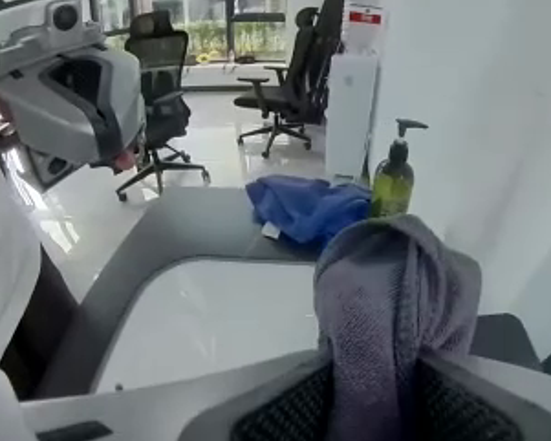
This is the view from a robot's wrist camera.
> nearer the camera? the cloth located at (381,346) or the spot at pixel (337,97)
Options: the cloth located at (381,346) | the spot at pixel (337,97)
the cloth located at (381,346)
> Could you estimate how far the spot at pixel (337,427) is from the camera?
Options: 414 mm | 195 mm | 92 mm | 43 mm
92 mm
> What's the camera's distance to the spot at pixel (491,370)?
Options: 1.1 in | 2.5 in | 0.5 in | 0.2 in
2.5 in
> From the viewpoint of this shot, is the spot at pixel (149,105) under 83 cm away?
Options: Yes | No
No
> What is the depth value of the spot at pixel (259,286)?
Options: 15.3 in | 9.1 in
15.3 in
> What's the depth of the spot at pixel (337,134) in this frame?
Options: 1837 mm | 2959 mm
1837 mm
